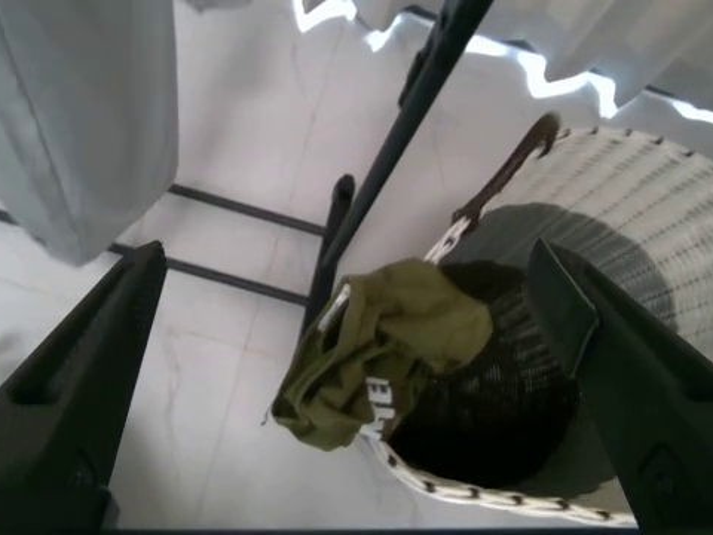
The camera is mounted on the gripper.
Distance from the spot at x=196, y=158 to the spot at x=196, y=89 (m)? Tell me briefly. Close to 0.169 m.
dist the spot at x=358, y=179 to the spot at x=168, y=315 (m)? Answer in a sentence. They're about 0.462 m apart.
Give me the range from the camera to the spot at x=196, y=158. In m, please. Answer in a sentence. That's 0.922 m.
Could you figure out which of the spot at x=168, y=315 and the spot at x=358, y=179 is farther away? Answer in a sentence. The spot at x=358, y=179 is further.
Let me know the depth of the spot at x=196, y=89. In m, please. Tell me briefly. Approximately 0.980 m.
